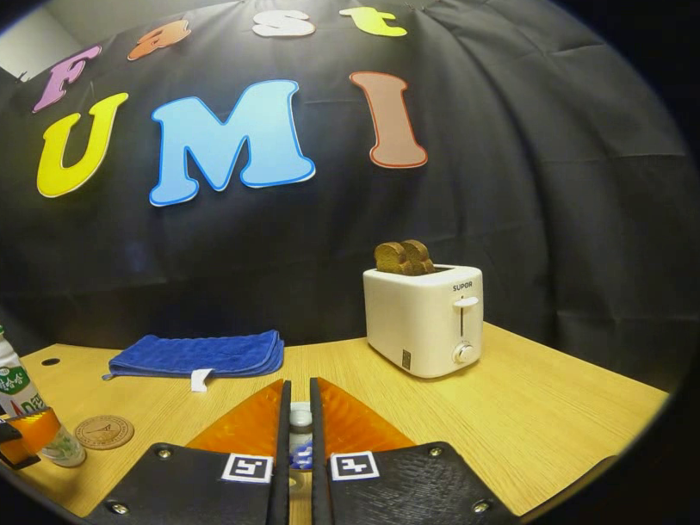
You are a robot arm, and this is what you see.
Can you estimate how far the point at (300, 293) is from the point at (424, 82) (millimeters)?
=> 760 mm
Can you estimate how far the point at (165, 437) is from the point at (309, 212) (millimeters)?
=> 497 mm
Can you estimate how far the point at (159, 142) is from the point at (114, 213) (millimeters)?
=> 207 mm
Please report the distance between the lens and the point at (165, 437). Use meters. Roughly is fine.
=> 0.19 m
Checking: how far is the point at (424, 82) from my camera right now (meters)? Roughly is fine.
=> 0.63 m
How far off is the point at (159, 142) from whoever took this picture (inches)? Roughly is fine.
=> 17 in
